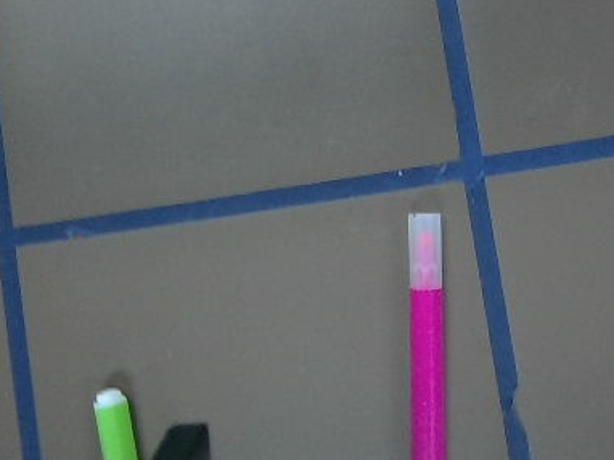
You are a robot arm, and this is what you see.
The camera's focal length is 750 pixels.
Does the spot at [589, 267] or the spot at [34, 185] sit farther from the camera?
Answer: The spot at [34, 185] is the more distant one.
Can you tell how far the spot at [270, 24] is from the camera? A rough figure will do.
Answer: Maybe 15 inches.
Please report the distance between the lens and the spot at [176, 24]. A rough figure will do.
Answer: 15 inches from the camera.
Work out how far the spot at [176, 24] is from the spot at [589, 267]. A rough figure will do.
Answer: I get 9 inches.
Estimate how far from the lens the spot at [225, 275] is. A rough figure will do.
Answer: About 15 inches from the camera.
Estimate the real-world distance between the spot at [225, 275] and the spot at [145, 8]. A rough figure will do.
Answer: The distance is about 6 inches.
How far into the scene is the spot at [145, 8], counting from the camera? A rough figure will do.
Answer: Approximately 15 inches.
